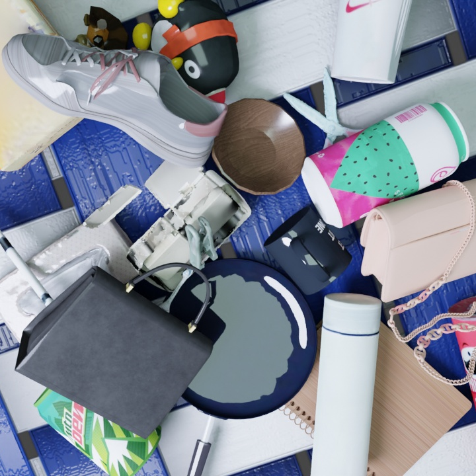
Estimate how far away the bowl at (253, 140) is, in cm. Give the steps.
Edges: (258, 98), (258, 195)
True size ~ 11.3 cm
Size in pixels = 195 - 98 = 97 px
Focal length ~ 610 px
Distance = focal length * true size / size in pixels = 610 * 11.3 / 97 = 71.1 cm
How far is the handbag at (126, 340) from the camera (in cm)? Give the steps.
Edges: (54, 299), (197, 374)
True size ~ 17.9 cm
Size in pixels = sqrt((197 - 54)**2 + (374 - 299)**2) = 161 px
Distance = focal length * true size / size in pixels = 610 * 17.9 / 161 = 67.8 cm
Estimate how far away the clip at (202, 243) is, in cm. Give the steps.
Edges: (190, 223), (200, 269)
True size ~ 5.2 cm
Size in pixels = sqrt((200 - 190)**2 + (269 - 223)**2) = 47 px
Distance = focal length * true size / size in pixels = 610 * 5.2 / 47 = 67.5 cm
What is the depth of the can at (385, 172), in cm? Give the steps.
Edges: (311, 197), (462, 125)
True size ~ 18.7 cm
Size in pixels = sqrt((462 - 311)**2 + (197 - 125)**2) = 167 px
Distance = focal length * true size / size in pixels = 610 * 18.7 / 167 = 68.3 cm
